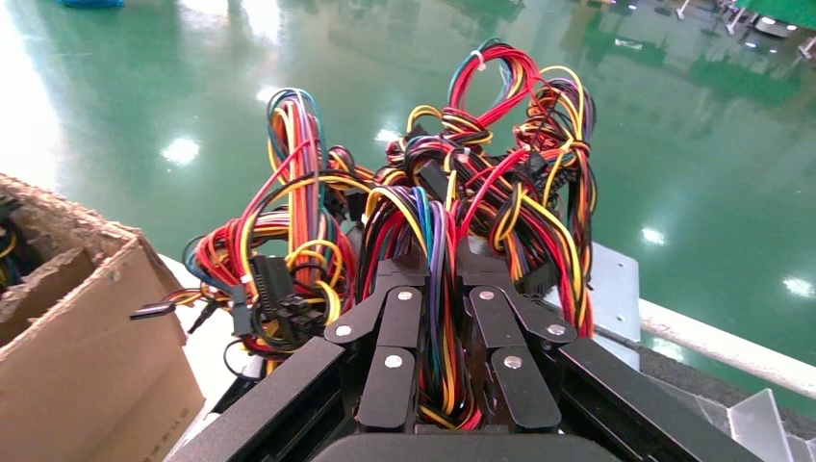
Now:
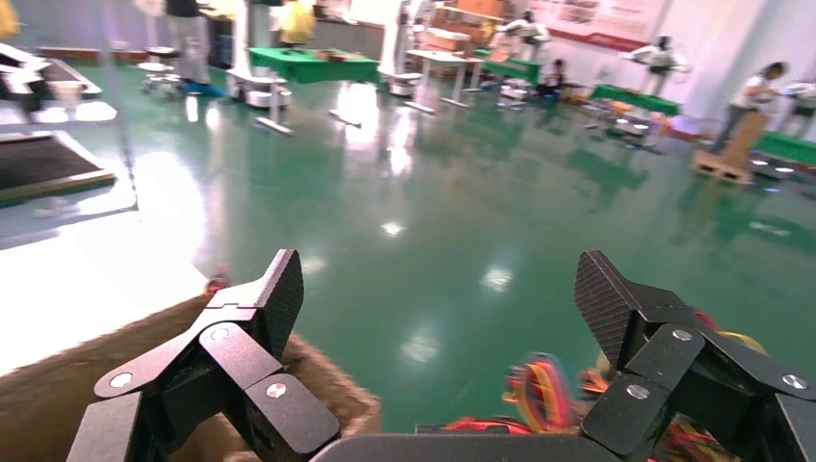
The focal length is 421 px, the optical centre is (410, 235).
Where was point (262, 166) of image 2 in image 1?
[69, 31]
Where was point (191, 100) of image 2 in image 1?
out of view
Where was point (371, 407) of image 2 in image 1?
[130, 240]
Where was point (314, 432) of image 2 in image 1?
on the gripper
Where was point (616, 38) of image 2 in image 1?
out of view
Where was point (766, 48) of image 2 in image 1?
out of view
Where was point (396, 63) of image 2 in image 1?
out of view
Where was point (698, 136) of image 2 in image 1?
out of view
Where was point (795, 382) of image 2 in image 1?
on the gripper
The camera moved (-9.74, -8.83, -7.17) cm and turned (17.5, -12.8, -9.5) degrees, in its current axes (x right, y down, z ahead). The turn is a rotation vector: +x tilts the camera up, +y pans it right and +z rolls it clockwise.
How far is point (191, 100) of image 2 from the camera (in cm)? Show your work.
Same point in image 1: out of view, so can't triangulate
Depth ≈ 404.7 cm
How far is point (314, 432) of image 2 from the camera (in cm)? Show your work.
Same point in image 1: it moves with the camera, so can't triangulate
Depth ≈ 7.1 cm
